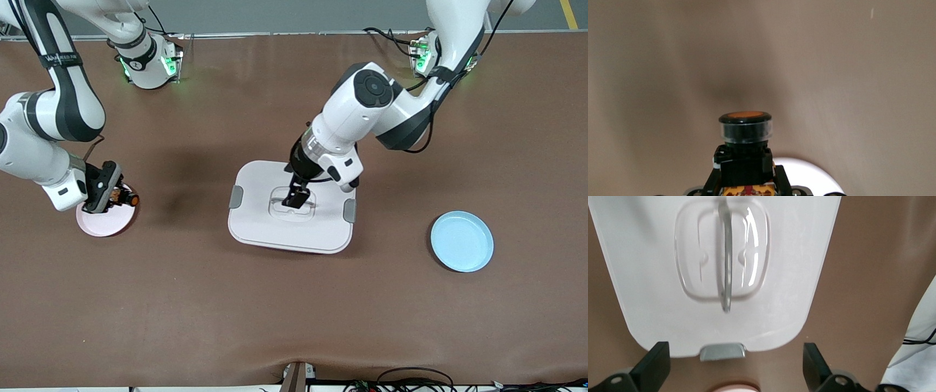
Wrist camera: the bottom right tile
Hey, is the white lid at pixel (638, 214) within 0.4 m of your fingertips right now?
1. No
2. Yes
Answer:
2
